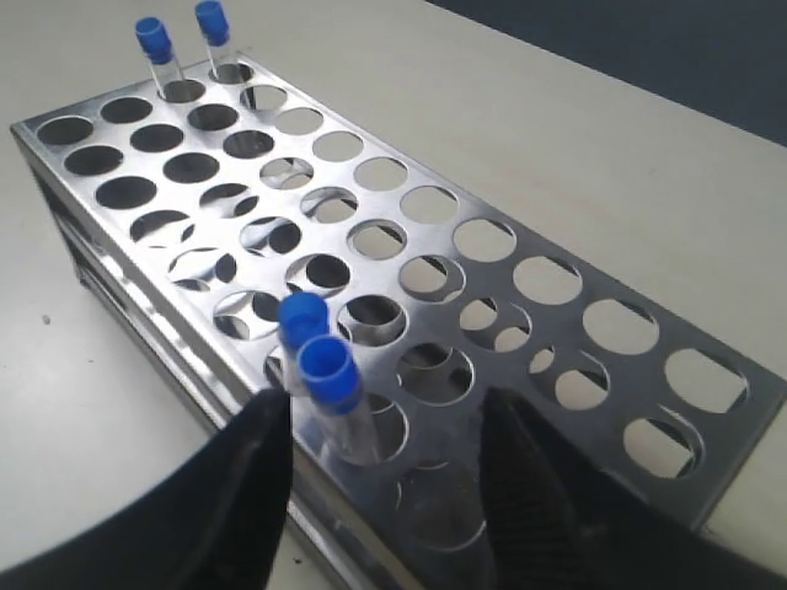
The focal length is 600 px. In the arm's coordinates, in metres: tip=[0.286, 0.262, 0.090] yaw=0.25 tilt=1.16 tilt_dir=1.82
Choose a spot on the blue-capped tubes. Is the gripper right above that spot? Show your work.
Blue-capped tubes: pixel (330, 373)
Where the gripper would land: (385, 496)
Error right in the image ≈ -0.012 m
Error up in the image ≈ 0.012 m
Image right, in the arm's axes = (cos(yaw), sin(yaw)) = (cos(0.25), sin(0.25)) = (0.969, 0.247)
Image up, in the arm's axes = (-sin(yaw), cos(yaw)) = (-0.247, 0.969)
Move = error right × image right + error up × image up = -0.012 × (0.969, 0.247) + 0.012 × (-0.247, 0.969) = (-0.015, 0.009) m
Target = tip + move = (0.286, 0.262) + (-0.015, 0.009) = (0.271, 0.271) m
Length of the move = √((-0.015)² + 0.009²) = 0.017 m
Lined up (within 0.02 m)? 0.017 < 0.02, so yes
